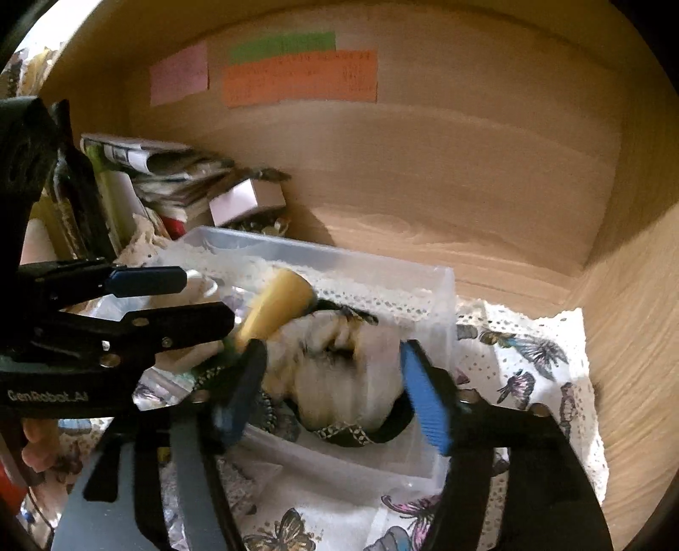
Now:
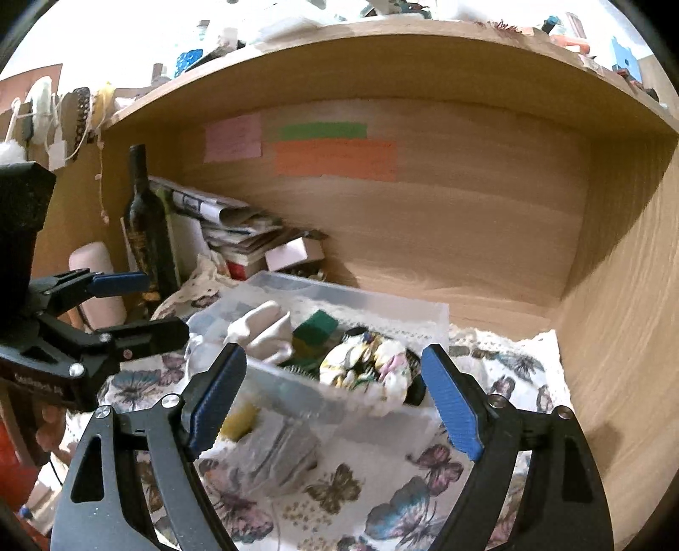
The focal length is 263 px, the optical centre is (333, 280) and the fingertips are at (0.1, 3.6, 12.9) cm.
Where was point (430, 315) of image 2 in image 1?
[425, 281]
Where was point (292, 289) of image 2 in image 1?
[239, 247]
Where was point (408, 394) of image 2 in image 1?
[395, 408]
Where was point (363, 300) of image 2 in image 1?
[336, 260]
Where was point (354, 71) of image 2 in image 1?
out of view
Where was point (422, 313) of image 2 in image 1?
[414, 278]
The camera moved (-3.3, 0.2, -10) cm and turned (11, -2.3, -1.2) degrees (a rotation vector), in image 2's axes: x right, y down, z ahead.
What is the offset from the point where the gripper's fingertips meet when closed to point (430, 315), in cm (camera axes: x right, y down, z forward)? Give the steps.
Same point in image 1: (425, 281)
Lens distortion: too large to triangulate
Depth ≈ 31.2 cm
Right of the camera ≈ 12.2 cm
Down from the camera ≈ 4.4 cm
Offset = (right, down, depth) - fingertips = (12.2, 4.4, 31.2) - (0.1, 3.6, 12.9) = (12.1, 0.8, 18.3) cm
Would closing now pinch that exact spot? no
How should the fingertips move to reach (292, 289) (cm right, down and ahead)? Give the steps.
Same point in image 1: (239, 247)
Lens distortion: too large to triangulate
Depth ≈ 37.2 cm
Right of the camera = (x - centre x) * depth / focal length = (292 - 333) * 37.2 / 263 = -5.8 cm
Down from the camera = (y - centre y) * depth / focal length = (289 - 280) * 37.2 / 263 = 1.3 cm
Offset = (right, down, depth) - fingertips = (-5.8, 1.3, 37.2) - (0.1, 3.6, 12.9) = (-5.9, -2.3, 24.3) cm
Would closing now pinch that exact spot? no
